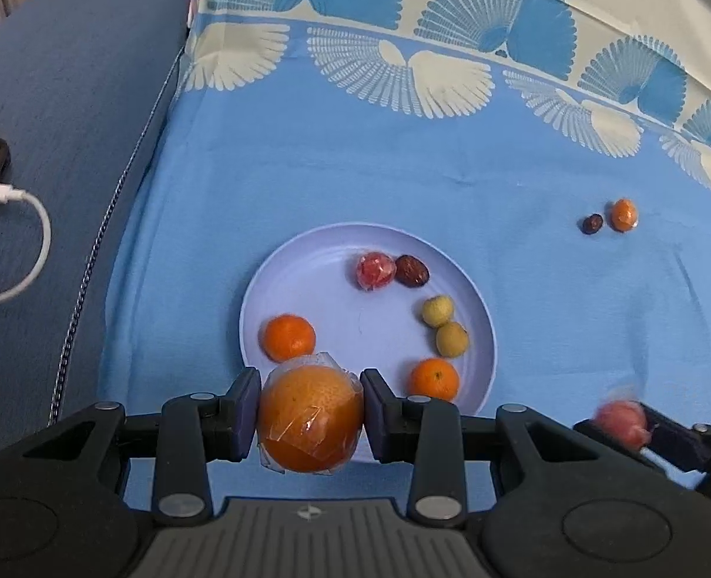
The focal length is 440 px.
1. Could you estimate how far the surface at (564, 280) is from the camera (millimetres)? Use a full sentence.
The z-distance from the camera to the surface at (564, 280) is 419 mm.
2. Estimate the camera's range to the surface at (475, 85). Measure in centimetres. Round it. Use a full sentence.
The surface at (475, 85) lies at roughly 56 cm from the camera.
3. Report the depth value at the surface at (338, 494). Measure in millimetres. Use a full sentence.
The camera is separated from the surface at (338, 494) by 276 mm.
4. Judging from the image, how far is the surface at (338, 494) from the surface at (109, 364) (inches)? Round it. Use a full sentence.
The surface at (338, 494) and the surface at (109, 364) are 7 in apart.
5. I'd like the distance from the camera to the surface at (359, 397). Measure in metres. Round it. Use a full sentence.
Seen from the camera, the surface at (359, 397) lies at a depth of 0.13 m.
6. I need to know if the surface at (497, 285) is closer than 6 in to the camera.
no
